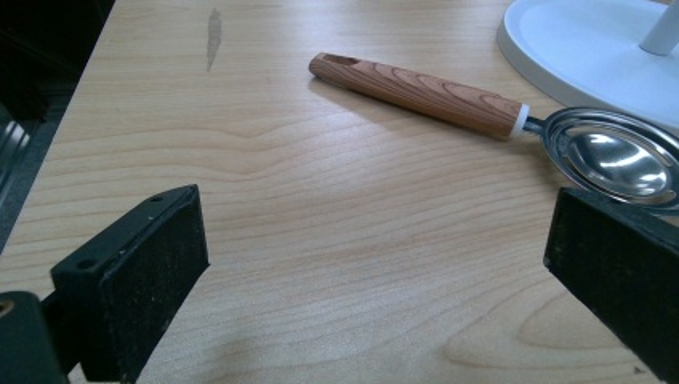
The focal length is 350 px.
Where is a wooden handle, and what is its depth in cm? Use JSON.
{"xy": [450, 101], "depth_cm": 17.7}
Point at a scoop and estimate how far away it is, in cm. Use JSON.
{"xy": [614, 152], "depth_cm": 16.6}
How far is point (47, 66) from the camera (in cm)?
96.5
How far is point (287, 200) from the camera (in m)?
0.149
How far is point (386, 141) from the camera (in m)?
0.178
